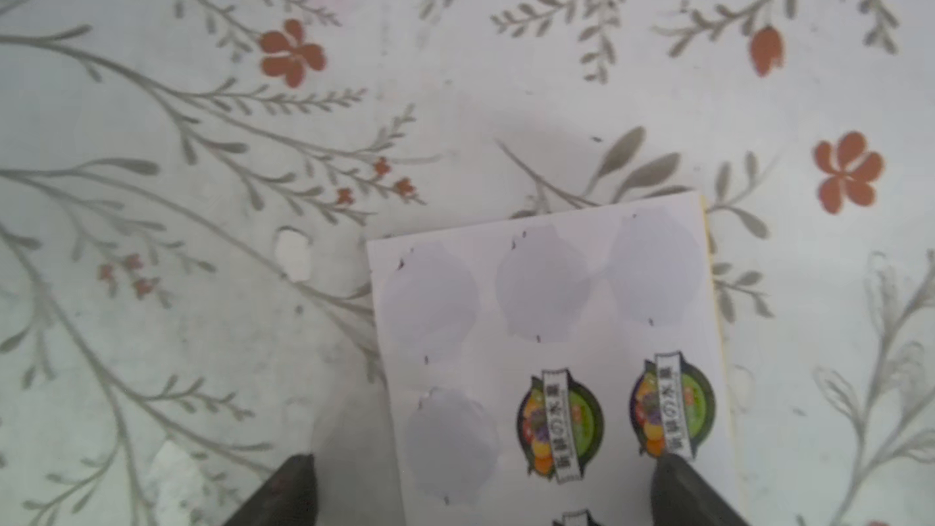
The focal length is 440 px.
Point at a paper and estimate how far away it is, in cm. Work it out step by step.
Position in the image: (548, 320)
Endpoints: (396, 446), (729, 401)
Span in pixels = √((729 - 396)² + (446 - 401)²) = 336 px
True span ≈ 7.0 cm
Distance from the camera = focal length · true span / span in pixels = 440 · 7.0 / 336 = 9.2 cm
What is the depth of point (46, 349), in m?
0.095
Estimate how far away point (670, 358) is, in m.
0.092
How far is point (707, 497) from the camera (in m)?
0.079
